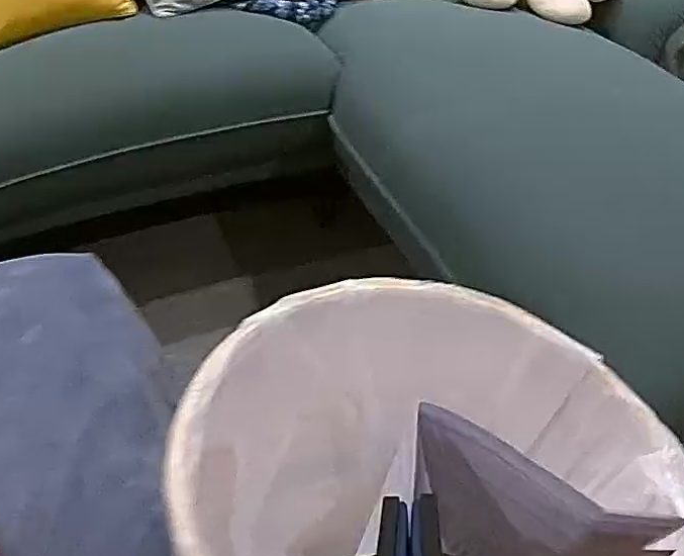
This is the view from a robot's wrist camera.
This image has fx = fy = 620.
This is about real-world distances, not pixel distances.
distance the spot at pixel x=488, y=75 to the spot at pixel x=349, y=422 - 0.713 meters
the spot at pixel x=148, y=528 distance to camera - 0.317 meters
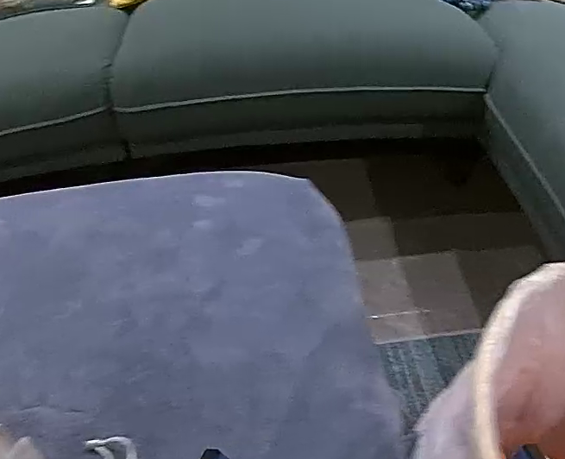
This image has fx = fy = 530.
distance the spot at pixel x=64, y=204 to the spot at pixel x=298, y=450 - 0.317 meters
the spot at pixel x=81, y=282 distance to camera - 0.396 meters
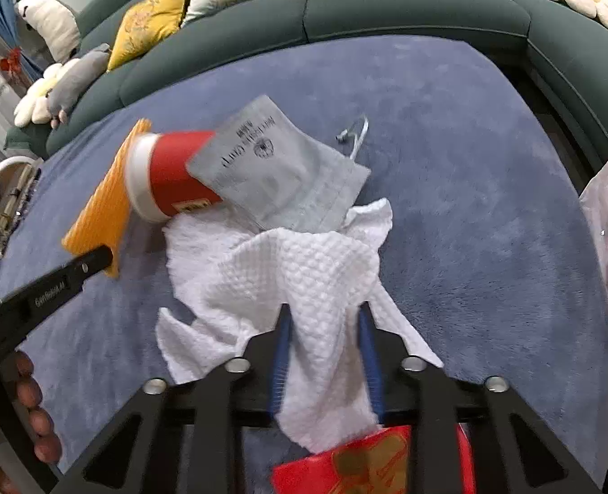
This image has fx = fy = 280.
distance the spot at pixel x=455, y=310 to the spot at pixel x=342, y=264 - 0.070 meters
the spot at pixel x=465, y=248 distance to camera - 0.142 meters
